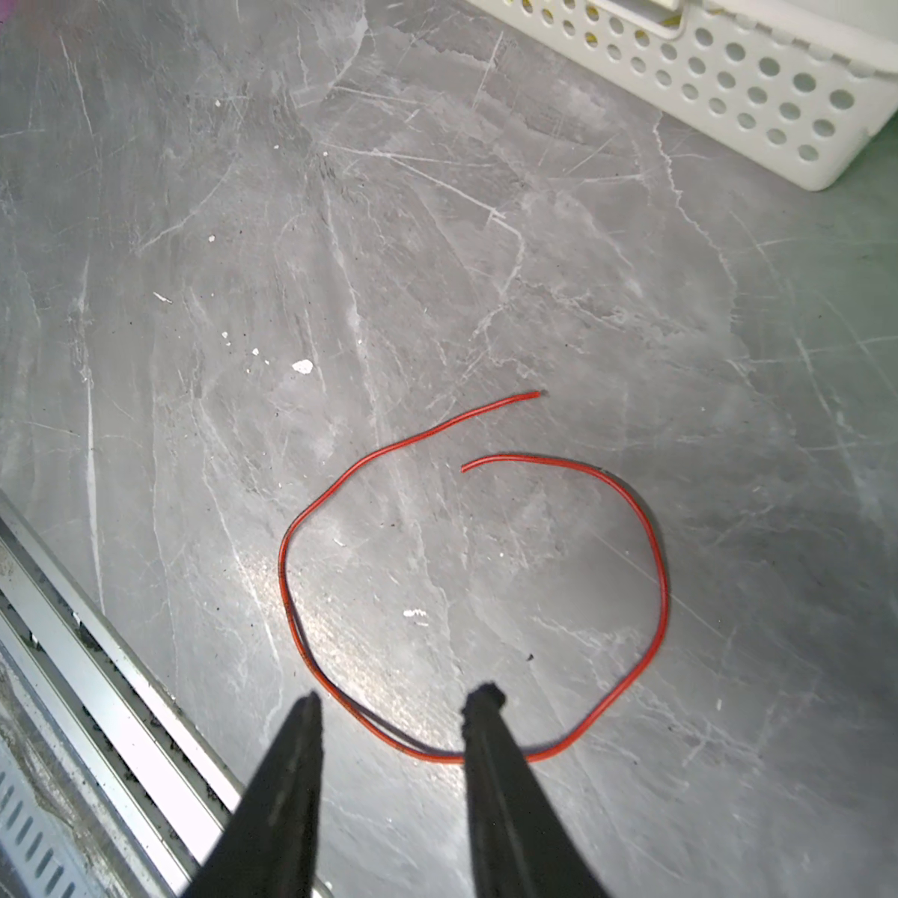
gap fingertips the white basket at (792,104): 0.275 m
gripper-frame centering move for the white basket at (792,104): 0.171 m to the right; 0.111 m up
